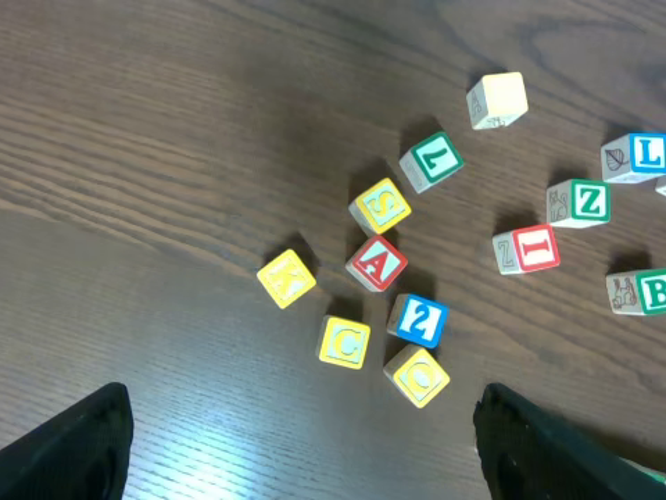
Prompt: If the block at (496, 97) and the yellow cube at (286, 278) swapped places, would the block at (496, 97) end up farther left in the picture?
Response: yes

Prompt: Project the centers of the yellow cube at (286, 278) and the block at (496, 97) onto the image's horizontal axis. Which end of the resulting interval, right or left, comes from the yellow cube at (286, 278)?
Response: left

